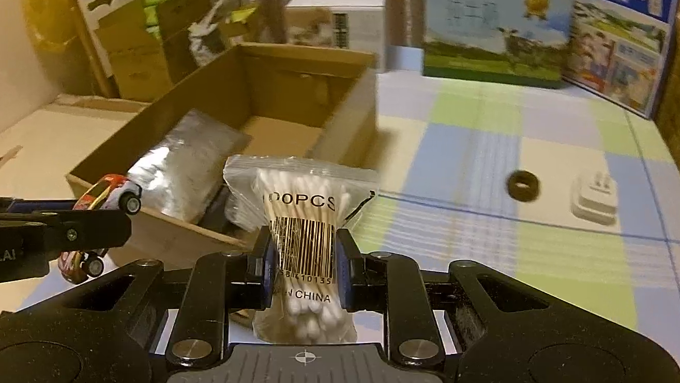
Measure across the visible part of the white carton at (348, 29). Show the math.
True size ≈ 18.4 cm
Edges: (286, 29), (385, 29)
Size in the image = 385 − 286 = 99 px
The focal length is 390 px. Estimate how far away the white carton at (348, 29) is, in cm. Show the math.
Depth = focal length × true size / size in the image = 390 × 18.4 / 99 = 72.5 cm
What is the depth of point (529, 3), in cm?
54.6
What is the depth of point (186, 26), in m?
1.317
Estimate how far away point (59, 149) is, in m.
1.156
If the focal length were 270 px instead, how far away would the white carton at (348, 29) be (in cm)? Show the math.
Depth = focal length × true size / size in the image = 270 × 18.4 / 99 = 50.2 cm
